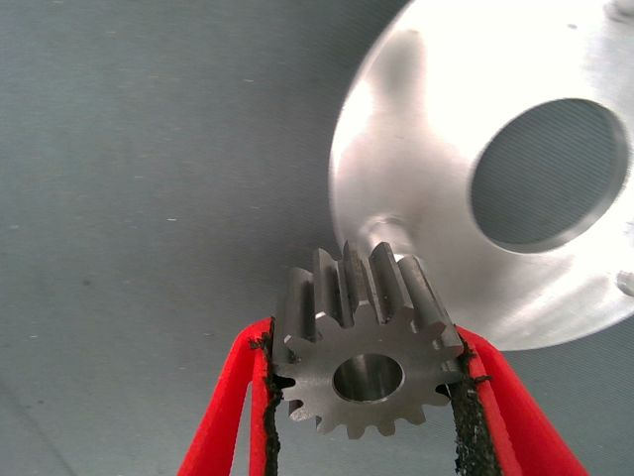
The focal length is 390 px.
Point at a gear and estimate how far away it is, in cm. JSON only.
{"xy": [369, 344], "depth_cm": 7.6}
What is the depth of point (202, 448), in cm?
6.2
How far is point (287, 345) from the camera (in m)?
0.08
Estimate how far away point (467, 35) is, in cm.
10.1
